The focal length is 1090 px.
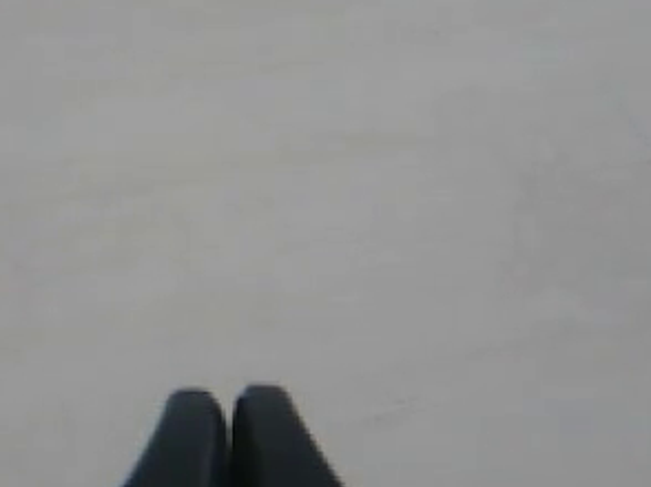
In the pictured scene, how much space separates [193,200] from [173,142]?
0.05 m

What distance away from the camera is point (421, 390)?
35.3 centimetres

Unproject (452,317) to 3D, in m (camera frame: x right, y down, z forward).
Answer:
(0.043, 0.025, 0.377)

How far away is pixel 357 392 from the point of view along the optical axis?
35.5 centimetres

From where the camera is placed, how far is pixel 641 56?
0.49 m

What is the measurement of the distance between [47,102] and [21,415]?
0.687 ft

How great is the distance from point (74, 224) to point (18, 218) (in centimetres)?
2.8

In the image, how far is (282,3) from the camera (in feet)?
1.90

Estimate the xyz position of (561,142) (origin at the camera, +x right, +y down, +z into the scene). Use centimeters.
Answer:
(9.4, -4.1, 44.7)

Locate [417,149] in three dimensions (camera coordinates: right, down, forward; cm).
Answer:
(3.8, -3.9, 45.7)

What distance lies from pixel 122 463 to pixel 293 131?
18.7cm

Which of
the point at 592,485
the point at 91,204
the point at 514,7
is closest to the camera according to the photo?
the point at 592,485

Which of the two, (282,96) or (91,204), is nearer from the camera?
(91,204)

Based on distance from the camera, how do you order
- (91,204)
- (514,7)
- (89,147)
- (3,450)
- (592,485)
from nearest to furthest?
(592,485)
(3,450)
(91,204)
(89,147)
(514,7)

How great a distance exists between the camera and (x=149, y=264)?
0.42 m

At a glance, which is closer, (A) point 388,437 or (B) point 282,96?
(A) point 388,437

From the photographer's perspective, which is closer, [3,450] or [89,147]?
[3,450]

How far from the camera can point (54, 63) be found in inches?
22.06

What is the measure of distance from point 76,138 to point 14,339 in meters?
0.13

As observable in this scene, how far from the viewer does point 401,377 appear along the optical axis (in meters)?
0.36

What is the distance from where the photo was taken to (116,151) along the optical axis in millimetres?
485

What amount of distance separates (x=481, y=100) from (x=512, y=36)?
0.06 m

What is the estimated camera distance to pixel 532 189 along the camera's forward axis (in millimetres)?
426
